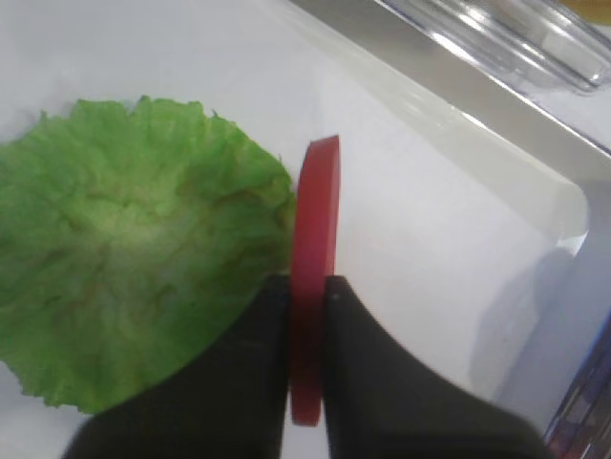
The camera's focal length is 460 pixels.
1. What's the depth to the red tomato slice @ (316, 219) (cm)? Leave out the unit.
10.7
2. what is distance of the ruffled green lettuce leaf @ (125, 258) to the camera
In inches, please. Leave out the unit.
6.5
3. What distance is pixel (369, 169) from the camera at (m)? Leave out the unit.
0.202
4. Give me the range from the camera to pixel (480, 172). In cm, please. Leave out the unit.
21.2
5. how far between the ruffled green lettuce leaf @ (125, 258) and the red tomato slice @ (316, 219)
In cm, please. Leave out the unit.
9.0
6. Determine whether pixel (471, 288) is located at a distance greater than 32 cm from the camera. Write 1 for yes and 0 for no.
0
